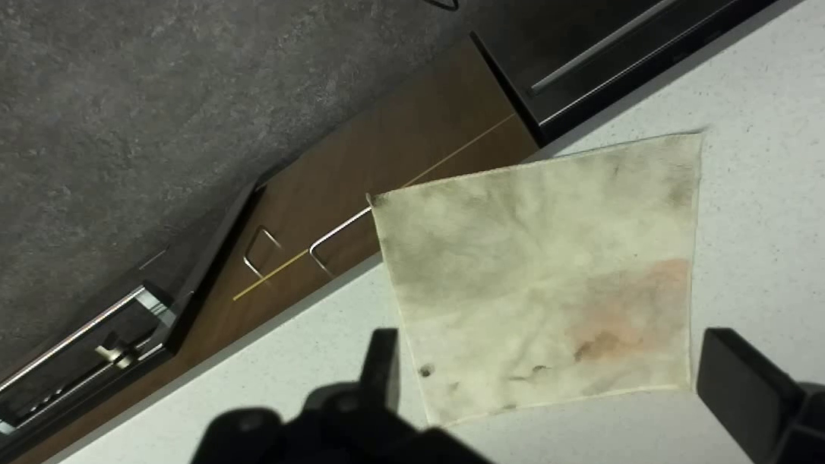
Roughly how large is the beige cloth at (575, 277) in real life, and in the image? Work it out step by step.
Physical size ≈ 28.8 cm
Endpoints: (398, 306), (690, 259)
Apparent size = √((690 - 398)² + (306 - 259)²) = 296 px
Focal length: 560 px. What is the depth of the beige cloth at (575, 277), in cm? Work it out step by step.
Depth = focal length × physical size / apparent size = 560 × 28.8 / 296 = 54.5 cm
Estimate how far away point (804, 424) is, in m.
0.103
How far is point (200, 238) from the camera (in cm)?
125.4
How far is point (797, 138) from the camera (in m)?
0.481
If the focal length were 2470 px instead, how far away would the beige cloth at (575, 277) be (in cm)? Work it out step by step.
Depth = focal length × physical size / apparent size = 2470 × 28.8 / 296 = 240.3 cm
